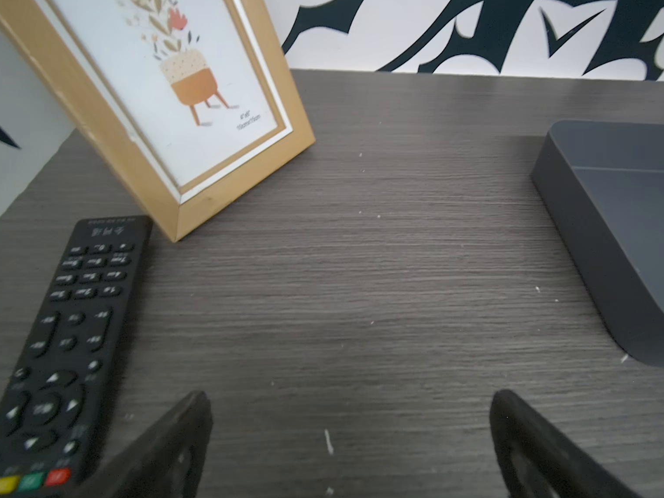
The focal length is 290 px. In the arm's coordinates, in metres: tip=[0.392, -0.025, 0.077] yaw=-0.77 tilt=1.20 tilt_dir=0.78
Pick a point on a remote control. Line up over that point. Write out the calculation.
Remote control: at (54, 354)
Going straight down, the gripper lands at: (340, 446)
Gap right in the picture ≈ -0.147 m
Gap up in the picture ≈ 0.035 m
Picture right, in the arm's axes = (cos(yaw), sin(yaw)) = (cos(-0.77), sin(-0.77)) = (0.718, -0.696)
Picture up, in the arm's axes = (-sin(yaw), cos(yaw)) = (0.696, 0.718)
Move = gap right × picture right + gap up × picture up = -0.147 × (0.718, -0.696) + 0.035 × (0.696, 0.718) = (-0.081, 0.127) m
Goal = tip + move = (0.392, -0.025) + (-0.081, 0.127) = (0.311, 0.102) m
Length of the move = √((-0.081)² + 0.127²) = 0.151 m
Lined up to begin with (within 0.02 m)? 0.151 ≥ 0.02, so no
